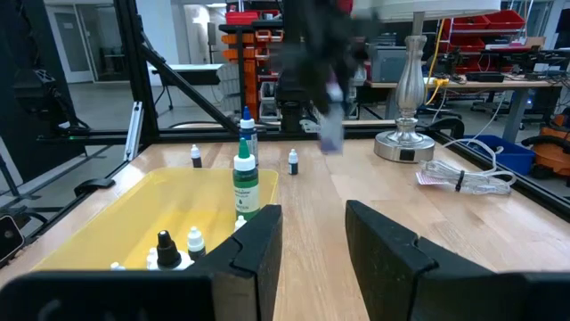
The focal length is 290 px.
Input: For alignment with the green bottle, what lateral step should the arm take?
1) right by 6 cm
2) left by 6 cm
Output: 2
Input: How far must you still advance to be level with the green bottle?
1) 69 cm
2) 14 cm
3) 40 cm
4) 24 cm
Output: 4
